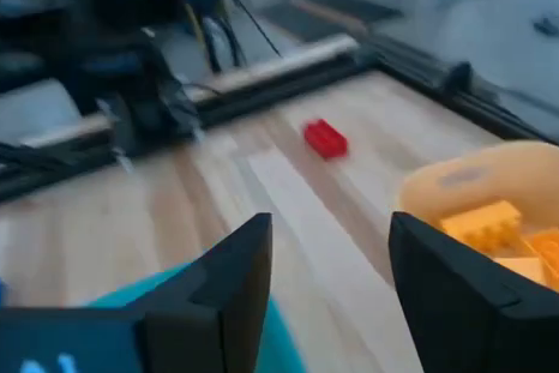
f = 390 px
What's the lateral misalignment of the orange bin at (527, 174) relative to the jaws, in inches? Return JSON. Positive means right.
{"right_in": 7.2}
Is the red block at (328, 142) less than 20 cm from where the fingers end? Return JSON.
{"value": false}
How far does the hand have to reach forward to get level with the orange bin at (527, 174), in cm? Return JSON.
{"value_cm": 20.2}
